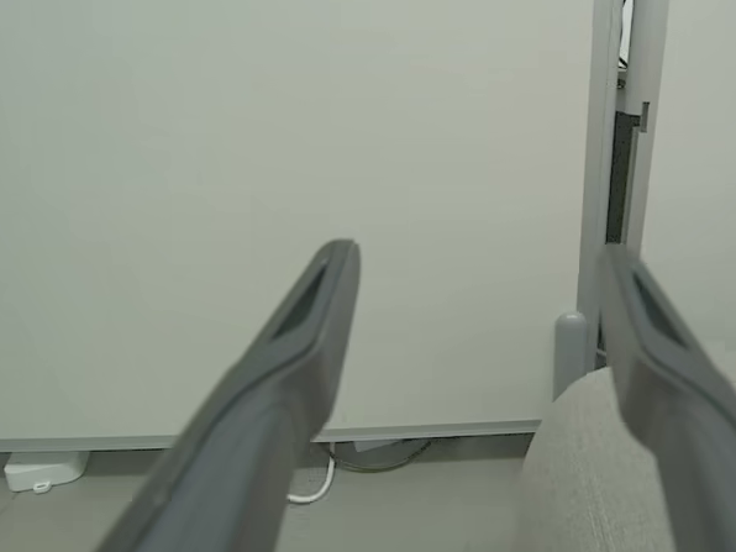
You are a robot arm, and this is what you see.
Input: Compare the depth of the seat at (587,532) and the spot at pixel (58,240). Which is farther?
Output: spot at pixel (58,240)
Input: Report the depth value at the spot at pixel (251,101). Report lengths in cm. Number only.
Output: 66.4
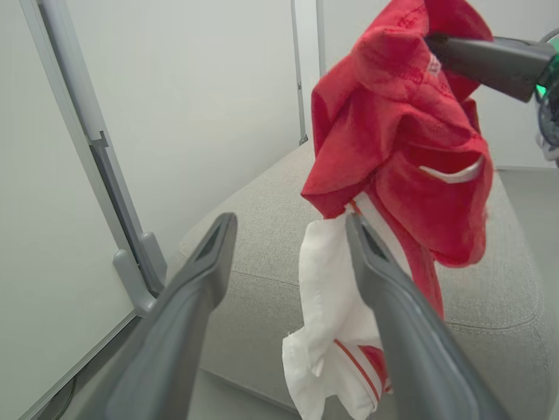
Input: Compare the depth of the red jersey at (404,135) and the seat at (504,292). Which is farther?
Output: seat
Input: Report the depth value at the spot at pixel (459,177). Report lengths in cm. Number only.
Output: 11.3
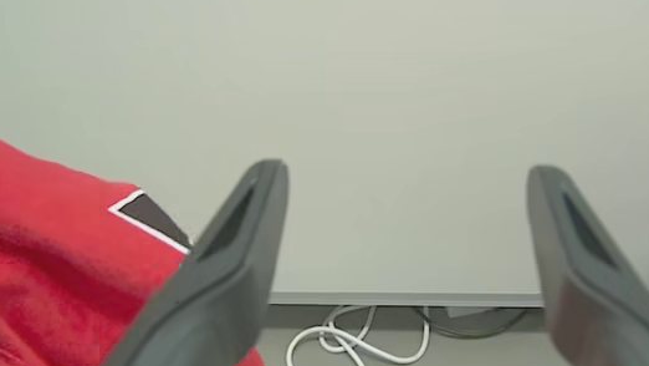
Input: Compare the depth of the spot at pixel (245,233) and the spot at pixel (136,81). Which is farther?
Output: spot at pixel (136,81)
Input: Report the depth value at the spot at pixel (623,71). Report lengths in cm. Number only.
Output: 60.9
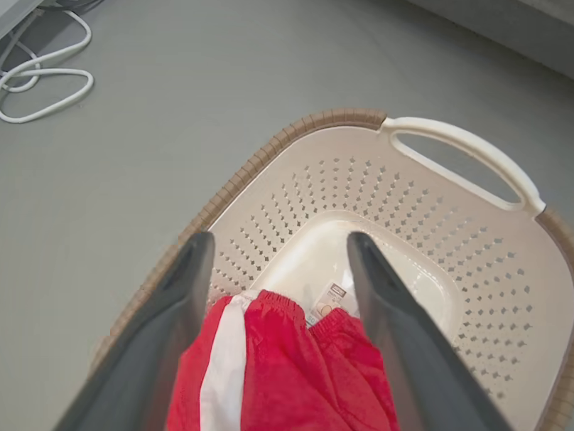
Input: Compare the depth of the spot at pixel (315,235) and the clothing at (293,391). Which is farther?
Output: spot at pixel (315,235)
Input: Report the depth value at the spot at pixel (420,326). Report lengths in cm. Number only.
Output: 6.4
